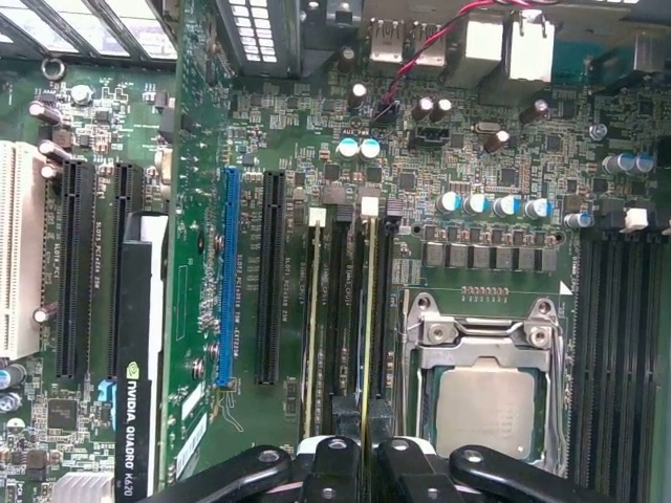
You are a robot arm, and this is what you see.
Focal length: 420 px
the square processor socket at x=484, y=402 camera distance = 18.1 centimetres
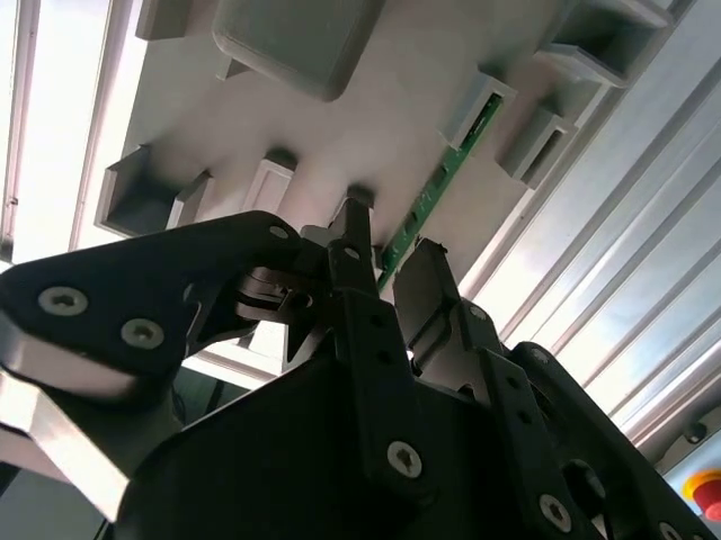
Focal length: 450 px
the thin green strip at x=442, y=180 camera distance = 23.2 centimetres
